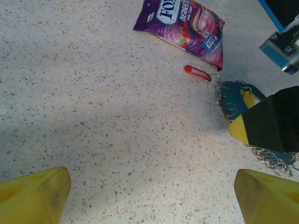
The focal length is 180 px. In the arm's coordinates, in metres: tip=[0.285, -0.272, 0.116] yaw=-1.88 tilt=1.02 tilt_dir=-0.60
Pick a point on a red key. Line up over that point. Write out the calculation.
Red key: pixel (197, 72)
Where the gripper would land: (108, 191)
Error right in the picture ≈ 0.122 m
Error up in the picture ≈ 0.182 m
Picture right, in the arm's axes = (cos(yaw), sin(yaw)) = (cos(-1.88), sin(-1.88)) = (-0.304, -0.953)
Picture up, in the arm's axes = (-sin(yaw), cos(yaw)) = (0.953, -0.304)
Move = error right · picture right + error up · picture up = 0.122 · (-0.304, -0.953) + 0.182 · (0.953, -0.304) = (0.136, -0.172) m
Goal = tip + move = (0.285, -0.272) + (0.136, -0.172) = (0.421, -0.444) m
Length of the move = √(0.136² + (-0.172)²) = 0.219 m
Lined up already (within 0.02 m)? 0.219 ≥ 0.02, so no
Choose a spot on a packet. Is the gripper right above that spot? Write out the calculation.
Packet: pixel (182, 23)
Where the gripper would land: (108, 191)
Error right in the picture ≈ 0.084 m
Error up in the picture ≈ 0.252 m
Picture right, in the arm's axes = (cos(yaw), sin(yaw)) = (cos(-1.88), sin(-1.88)) = (-0.304, -0.953)
Picture up, in the arm's axes = (-sin(yaw), cos(yaw)) = (0.953, -0.304)
Move = error right · picture right + error up · picture up = 0.084 · (-0.304, -0.953) + 0.252 · (0.953, -0.304) = (0.215, -0.157) m
Goal = tip + move = (0.285, -0.272) + (0.215, -0.157) = (0.500, -0.429) m
Length of the move = √(0.215² + (-0.157)²) = 0.266 m
Lined up (within 0.02 m)? 0.266 ≥ 0.02, so no
